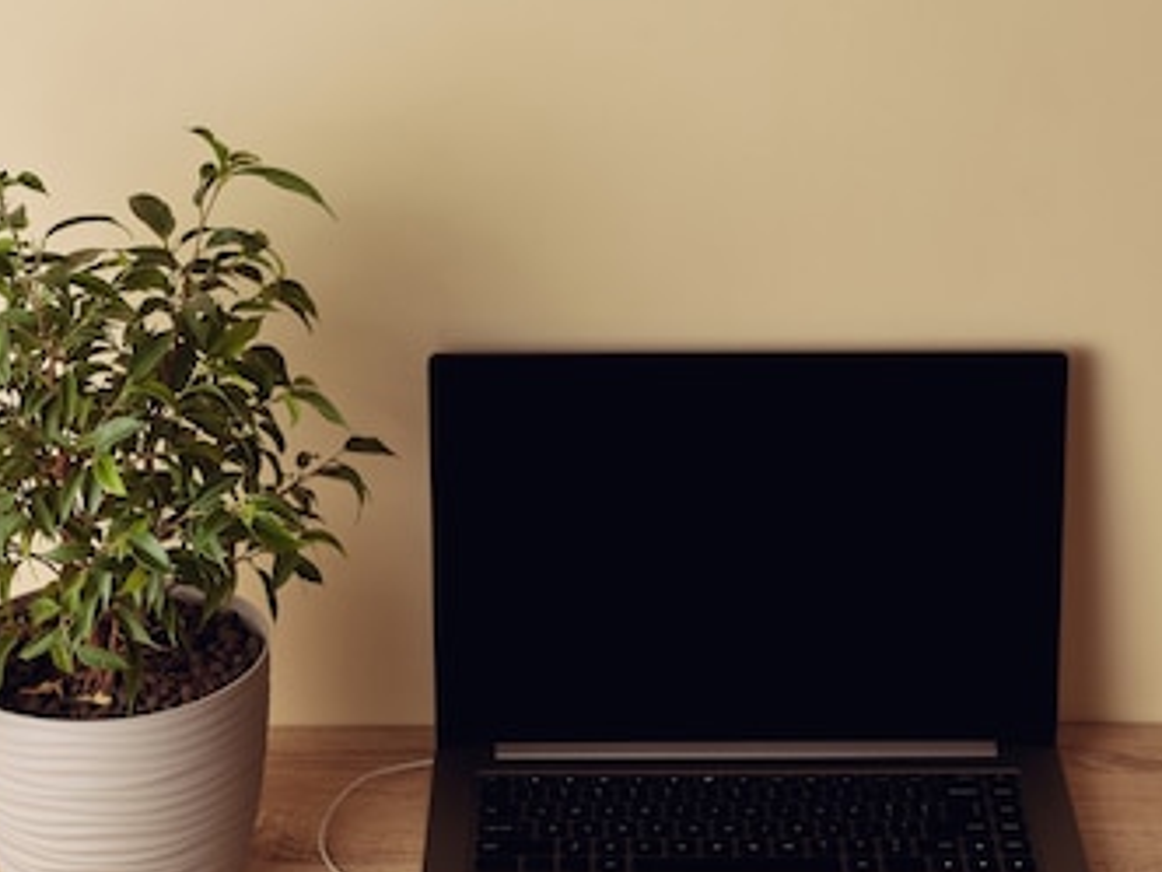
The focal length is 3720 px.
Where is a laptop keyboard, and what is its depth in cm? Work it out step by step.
Location: (754, 824)
Opposite edges: (481, 817), (1027, 831)
Span in the image = √((1027 − 481)² + (831 − 817)²) = 546 px
True span ≈ 28.5 cm
Distance from the camera = focal length × true span / span in the image = 3720 × 28.5 / 546 = 194.2 cm
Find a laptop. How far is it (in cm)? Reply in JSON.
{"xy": [743, 674], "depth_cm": 200.4}
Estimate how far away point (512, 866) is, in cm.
191.5
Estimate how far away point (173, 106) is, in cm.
198.4
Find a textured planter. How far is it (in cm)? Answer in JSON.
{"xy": [124, 814], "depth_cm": 182.2}
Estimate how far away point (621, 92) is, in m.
1.971
